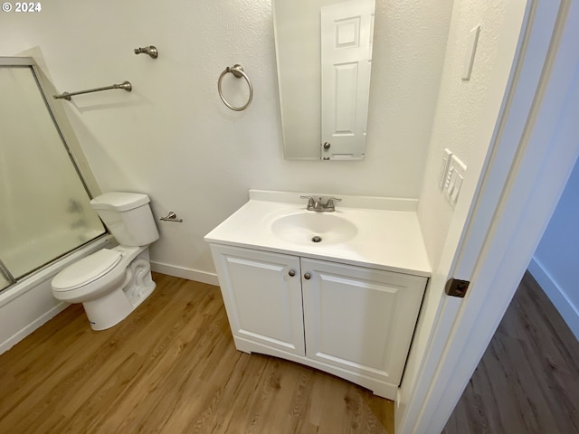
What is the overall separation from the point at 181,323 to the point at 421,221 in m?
1.60

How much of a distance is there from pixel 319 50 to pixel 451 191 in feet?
2.67

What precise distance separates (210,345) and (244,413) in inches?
17.8

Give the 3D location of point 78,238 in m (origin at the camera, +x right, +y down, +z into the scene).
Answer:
(-1.84, 0.19, 2.12)

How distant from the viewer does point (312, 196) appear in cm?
131

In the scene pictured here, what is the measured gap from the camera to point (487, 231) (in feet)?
1.62

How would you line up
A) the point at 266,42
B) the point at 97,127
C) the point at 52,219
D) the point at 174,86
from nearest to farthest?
1. the point at 266,42
2. the point at 174,86
3. the point at 97,127
4. the point at 52,219

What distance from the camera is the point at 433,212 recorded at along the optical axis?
34.3 inches

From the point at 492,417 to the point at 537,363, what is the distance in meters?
0.45

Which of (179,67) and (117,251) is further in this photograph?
(117,251)

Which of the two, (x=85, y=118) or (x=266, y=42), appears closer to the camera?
(x=266, y=42)

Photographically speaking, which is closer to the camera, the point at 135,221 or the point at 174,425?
the point at 174,425

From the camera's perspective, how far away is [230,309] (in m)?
1.28

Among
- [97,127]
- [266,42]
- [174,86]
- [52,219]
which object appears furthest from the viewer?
[52,219]

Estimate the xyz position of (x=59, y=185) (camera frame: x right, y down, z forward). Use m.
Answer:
(-1.96, -0.27, 2.07)

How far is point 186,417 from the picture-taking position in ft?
3.78

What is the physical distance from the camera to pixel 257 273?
1088mm

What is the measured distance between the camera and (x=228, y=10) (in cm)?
111

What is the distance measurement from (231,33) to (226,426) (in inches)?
71.8

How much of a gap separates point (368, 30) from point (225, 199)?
44.8 inches

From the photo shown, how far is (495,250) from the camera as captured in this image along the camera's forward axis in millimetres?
500

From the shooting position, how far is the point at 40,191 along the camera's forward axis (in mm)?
2041

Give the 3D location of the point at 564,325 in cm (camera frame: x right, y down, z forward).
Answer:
(164, 64, 144)
